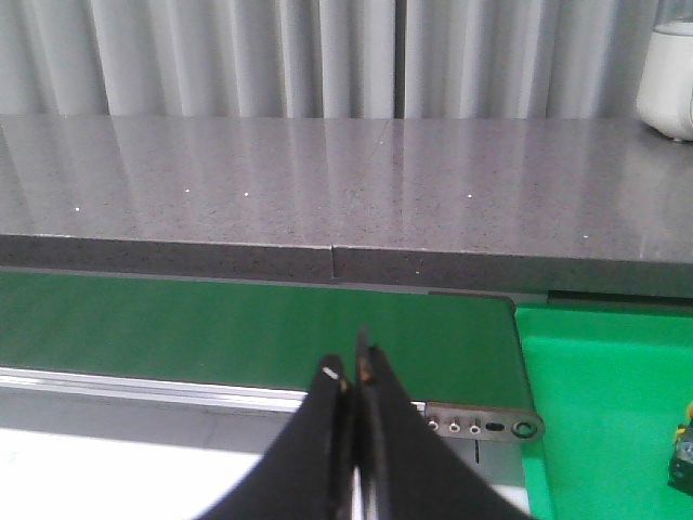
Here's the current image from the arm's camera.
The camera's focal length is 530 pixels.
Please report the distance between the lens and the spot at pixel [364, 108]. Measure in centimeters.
I'd estimate 118.0 cm.
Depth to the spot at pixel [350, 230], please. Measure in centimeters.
Roughly 60.7 cm from the viewpoint.
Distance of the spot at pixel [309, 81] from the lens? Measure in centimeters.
Depth: 118.5 cm.
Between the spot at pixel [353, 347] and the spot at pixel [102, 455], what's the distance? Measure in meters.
0.225 m or so.
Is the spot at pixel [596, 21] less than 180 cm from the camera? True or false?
True.
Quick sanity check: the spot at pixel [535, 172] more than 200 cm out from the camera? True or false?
False.
